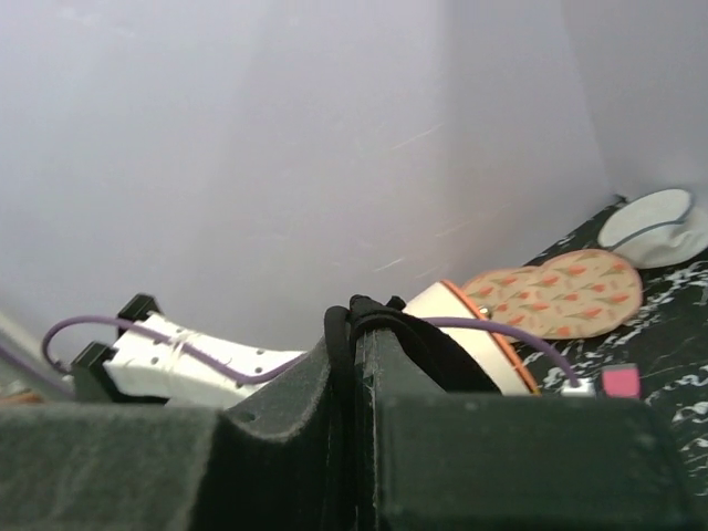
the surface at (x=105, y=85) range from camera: 67 cm
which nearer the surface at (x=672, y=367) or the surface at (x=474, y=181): the surface at (x=672, y=367)
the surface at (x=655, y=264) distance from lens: 71 cm
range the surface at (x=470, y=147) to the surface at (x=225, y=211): 43 cm
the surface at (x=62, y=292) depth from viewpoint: 76 cm
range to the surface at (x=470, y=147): 84 cm
